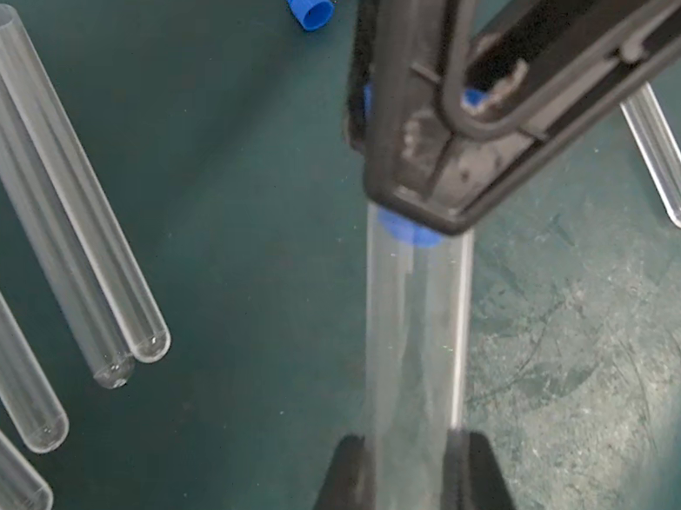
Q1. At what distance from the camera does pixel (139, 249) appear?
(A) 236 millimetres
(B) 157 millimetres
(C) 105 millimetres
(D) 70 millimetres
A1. (A)

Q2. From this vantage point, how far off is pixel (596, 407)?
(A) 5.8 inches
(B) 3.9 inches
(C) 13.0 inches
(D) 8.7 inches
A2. (D)

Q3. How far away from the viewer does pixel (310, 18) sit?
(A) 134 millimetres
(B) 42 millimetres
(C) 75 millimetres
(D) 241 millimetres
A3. (D)

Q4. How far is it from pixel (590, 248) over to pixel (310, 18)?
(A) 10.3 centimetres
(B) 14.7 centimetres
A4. (B)

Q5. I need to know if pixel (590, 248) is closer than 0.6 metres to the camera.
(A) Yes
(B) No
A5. (A)

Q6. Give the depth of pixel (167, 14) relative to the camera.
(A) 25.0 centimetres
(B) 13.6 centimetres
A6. (A)

